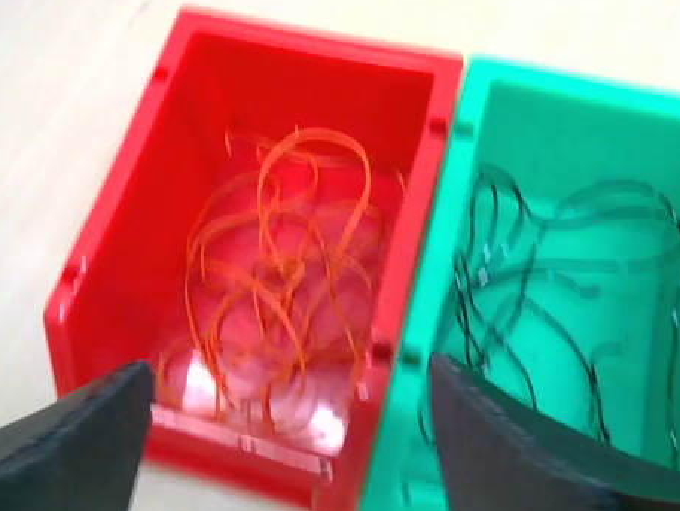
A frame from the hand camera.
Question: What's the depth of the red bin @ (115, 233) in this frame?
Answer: 0.225 metres

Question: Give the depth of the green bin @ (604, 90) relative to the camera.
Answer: 0.239 metres

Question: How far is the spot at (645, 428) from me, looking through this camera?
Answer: 0.247 metres

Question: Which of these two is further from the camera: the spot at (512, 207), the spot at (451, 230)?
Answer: the spot at (512, 207)

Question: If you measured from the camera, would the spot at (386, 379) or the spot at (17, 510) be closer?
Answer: the spot at (17, 510)

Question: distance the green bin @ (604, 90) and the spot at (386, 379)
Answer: 0.145 metres

